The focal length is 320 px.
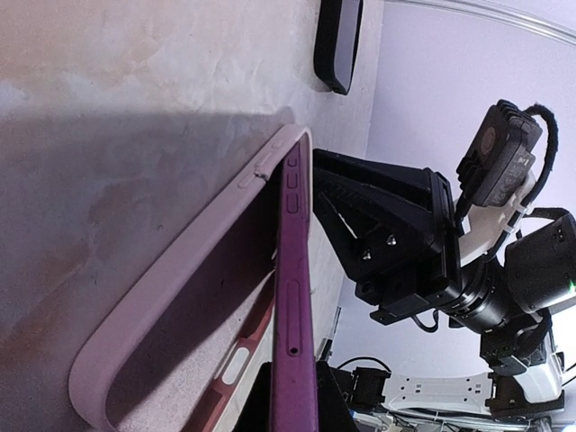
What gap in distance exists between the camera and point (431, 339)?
697 mm

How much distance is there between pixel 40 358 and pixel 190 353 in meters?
0.06

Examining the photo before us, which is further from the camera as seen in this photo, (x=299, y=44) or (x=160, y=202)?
(x=299, y=44)

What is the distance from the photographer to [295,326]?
0.241ft

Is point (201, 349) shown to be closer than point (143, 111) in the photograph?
No

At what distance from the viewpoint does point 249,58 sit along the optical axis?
0.343ft

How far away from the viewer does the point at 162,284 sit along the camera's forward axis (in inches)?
2.89

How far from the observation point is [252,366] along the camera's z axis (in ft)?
0.59

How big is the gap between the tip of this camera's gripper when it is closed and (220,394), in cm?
5.7

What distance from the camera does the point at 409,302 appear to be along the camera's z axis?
0.17 metres

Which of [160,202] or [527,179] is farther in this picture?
[527,179]

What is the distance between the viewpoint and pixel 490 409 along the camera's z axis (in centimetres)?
37.2

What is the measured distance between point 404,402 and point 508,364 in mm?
328

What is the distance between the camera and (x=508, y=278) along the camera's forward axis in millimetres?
189

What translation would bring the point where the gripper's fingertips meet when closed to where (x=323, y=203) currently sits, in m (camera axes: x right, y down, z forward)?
(0.018, -0.058, 0.086)

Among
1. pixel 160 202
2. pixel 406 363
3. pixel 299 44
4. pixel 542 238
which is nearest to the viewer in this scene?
pixel 160 202

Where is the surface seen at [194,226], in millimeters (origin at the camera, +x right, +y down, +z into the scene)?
(-28, 3, 91)

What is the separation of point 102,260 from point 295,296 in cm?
4.8

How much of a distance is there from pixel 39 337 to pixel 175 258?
41 millimetres

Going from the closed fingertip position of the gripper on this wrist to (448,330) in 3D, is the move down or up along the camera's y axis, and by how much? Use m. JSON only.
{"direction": "down", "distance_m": 0.228}

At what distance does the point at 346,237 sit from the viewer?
18.8 centimetres

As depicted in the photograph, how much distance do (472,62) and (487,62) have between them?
3.3cm

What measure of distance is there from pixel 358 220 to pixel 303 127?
0.07 meters

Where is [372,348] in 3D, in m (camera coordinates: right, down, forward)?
(0.215, 0.342, 0.758)

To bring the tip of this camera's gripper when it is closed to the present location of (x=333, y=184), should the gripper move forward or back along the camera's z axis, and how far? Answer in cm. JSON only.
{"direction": "forward", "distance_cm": 7.7}

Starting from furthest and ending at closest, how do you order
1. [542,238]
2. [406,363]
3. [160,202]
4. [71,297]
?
[406,363] → [542,238] → [160,202] → [71,297]

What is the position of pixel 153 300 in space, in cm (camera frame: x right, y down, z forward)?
(-3.2, 2.0, 7.0)
